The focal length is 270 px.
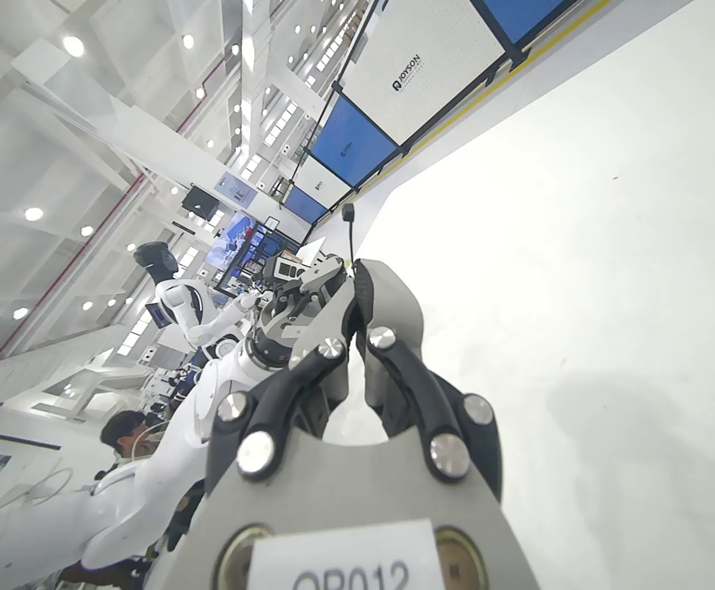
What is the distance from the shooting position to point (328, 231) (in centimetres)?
452.0

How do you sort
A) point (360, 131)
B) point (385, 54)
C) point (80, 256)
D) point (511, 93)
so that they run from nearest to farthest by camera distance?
1. point (511, 93)
2. point (385, 54)
3. point (360, 131)
4. point (80, 256)

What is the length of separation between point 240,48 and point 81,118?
3432mm

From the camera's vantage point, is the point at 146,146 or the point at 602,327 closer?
the point at 602,327

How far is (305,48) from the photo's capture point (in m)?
5.574

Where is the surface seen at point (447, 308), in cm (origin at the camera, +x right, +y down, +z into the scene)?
(11.0, 3.4, 32.2)

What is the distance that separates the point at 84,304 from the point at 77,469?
3.228m

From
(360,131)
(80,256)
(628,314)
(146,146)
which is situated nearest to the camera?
(628,314)

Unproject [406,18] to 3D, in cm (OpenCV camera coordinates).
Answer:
(34.8, -204.4, 194.1)

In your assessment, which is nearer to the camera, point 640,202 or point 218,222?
point 640,202

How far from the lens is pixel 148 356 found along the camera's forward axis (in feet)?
18.527

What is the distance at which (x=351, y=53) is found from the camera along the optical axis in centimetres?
239.2

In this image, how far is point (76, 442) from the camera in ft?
15.973

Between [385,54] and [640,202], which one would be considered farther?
[385,54]

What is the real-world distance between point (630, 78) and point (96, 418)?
8.203 m

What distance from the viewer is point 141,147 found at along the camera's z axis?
13.156 feet

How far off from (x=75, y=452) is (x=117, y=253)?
4.036 metres

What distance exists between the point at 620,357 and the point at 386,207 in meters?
0.620

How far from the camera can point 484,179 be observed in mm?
396

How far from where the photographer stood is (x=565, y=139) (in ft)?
0.989

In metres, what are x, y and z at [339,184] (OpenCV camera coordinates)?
(-0.352, -1.646, 4.224)

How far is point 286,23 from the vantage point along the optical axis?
5.240 metres

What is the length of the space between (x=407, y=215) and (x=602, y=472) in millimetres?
495
